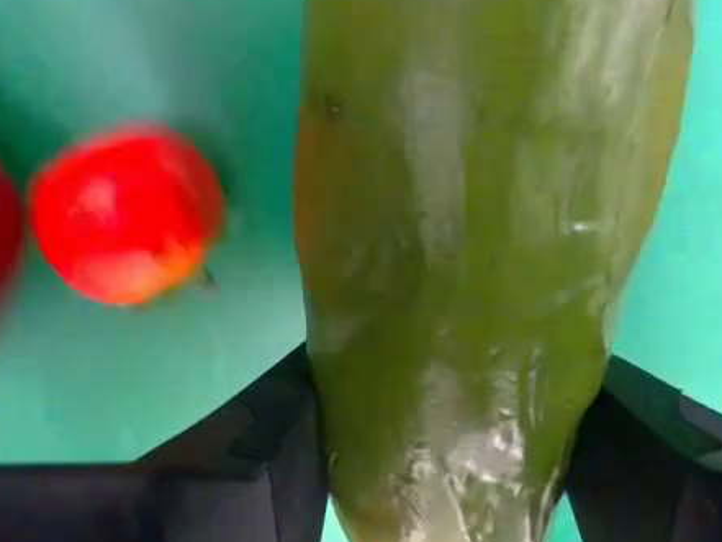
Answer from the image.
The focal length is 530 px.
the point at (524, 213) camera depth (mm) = 60
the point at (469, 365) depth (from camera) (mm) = 67
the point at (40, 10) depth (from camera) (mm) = 107
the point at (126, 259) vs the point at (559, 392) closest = point at (559, 392)
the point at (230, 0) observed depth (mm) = 109
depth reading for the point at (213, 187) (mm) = 103
